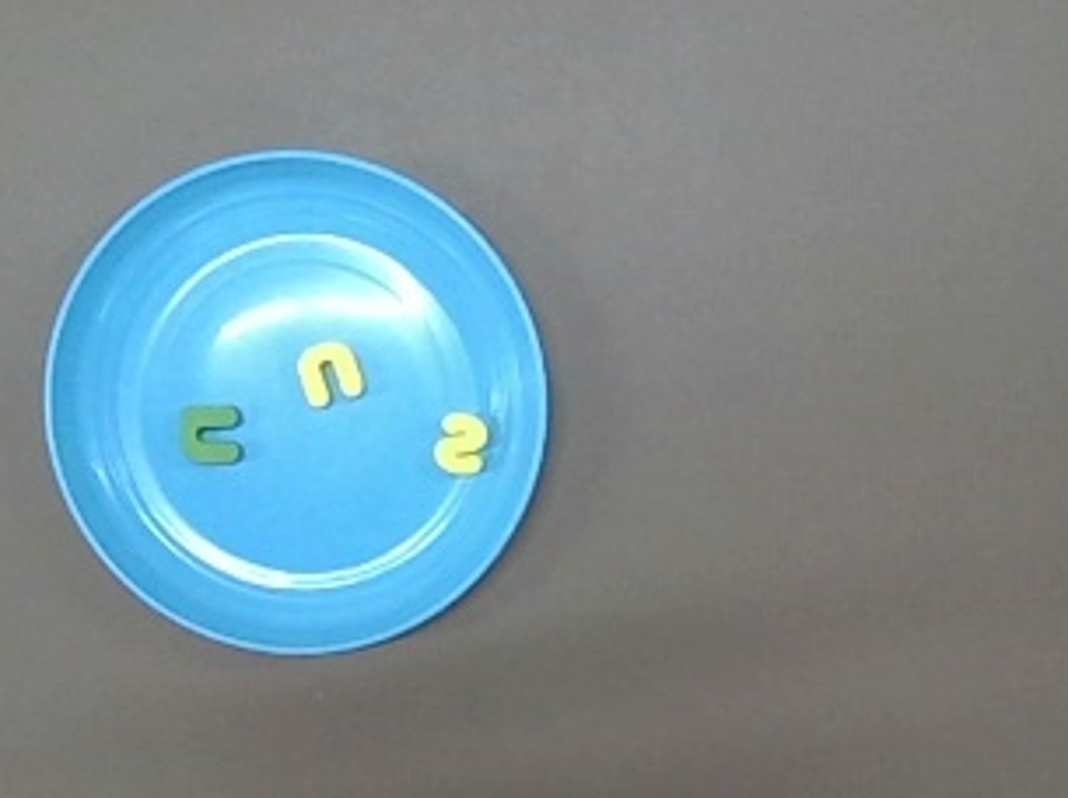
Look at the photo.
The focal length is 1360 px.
**How wide must the gripper open to fit around the blue plate (m)?**
0.199

**Can you tell how far the blue plate is from the camera (m)?**
0.553

